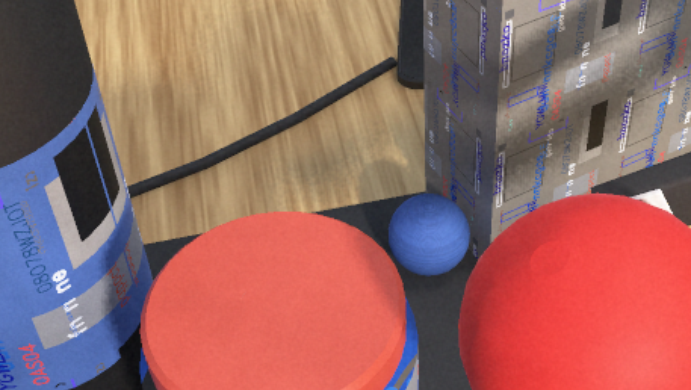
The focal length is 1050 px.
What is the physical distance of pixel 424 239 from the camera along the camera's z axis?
46.7 cm

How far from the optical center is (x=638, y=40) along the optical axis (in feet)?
1.43

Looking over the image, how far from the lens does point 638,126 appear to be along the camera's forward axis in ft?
1.56

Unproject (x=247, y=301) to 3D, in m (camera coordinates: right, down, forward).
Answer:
(-0.030, 0.032, 0.322)

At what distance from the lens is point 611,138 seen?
0.47 m

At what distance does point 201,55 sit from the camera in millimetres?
624

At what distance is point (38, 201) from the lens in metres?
0.35

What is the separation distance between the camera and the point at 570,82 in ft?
1.41

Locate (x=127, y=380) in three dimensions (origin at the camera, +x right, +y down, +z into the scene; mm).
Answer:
(-87, 74, 432)

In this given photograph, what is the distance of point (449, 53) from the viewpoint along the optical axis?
43.9 centimetres

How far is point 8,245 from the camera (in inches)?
13.94
